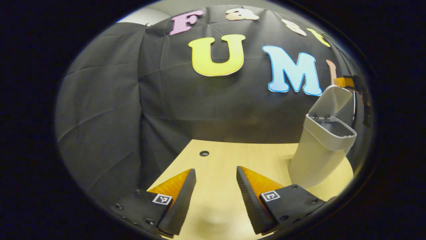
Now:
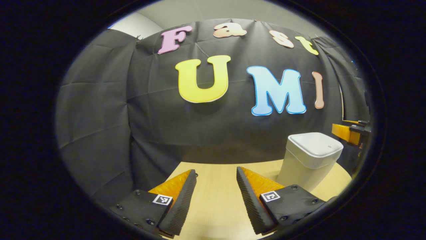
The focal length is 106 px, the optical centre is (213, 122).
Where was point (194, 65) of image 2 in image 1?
[208, 42]
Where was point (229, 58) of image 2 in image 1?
[243, 37]
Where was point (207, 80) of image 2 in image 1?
[222, 55]
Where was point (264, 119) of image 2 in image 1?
[280, 96]
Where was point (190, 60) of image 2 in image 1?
[204, 38]
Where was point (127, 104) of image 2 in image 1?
[139, 83]
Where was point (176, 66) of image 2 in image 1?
[189, 44]
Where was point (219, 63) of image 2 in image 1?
[234, 41]
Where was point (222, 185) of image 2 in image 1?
[233, 164]
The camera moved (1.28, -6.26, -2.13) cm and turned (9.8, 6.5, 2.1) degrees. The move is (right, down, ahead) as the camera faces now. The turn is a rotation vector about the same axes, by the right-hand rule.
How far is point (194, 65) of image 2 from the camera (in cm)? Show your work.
Match in image 1: (208, 42)
Lens distortion: too large to triangulate
Estimated depth ~ 60.6 cm
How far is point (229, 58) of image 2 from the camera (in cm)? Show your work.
Match in image 1: (243, 37)
Lens distortion: too large to triangulate
Estimated depth ~ 57.8 cm
